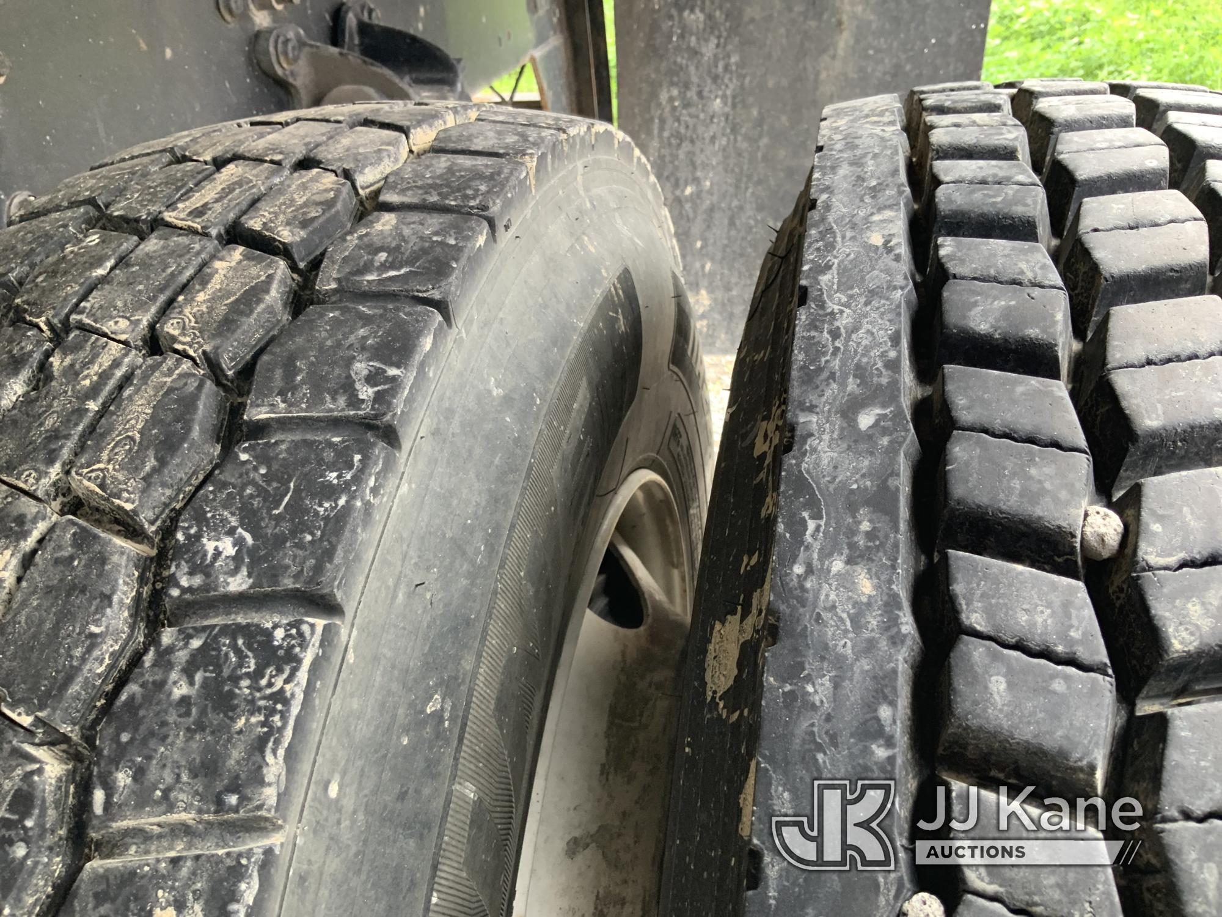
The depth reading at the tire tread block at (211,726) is 21.8 cm.
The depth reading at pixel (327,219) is 30.0 cm.
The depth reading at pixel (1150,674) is 23.7 cm.
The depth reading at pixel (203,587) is 23.0 cm.
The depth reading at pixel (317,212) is 30.1 cm.
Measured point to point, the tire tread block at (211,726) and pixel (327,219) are 14.4 cm apart.
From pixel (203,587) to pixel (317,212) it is 11.8 cm.
